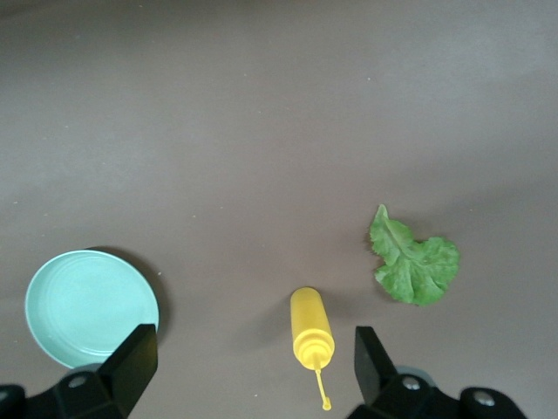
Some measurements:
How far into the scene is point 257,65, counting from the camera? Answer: Approximately 18.2 in
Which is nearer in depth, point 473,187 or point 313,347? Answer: Point 313,347
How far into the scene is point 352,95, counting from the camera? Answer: Approximately 18.5 in
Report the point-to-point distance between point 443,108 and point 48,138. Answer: Approximately 22.2 in
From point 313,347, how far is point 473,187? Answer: Approximately 13.0 in
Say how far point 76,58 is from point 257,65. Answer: Approximately 9.9 in
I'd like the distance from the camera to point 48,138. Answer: Approximately 18.9 in
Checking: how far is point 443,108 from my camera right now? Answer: Approximately 18.6 in
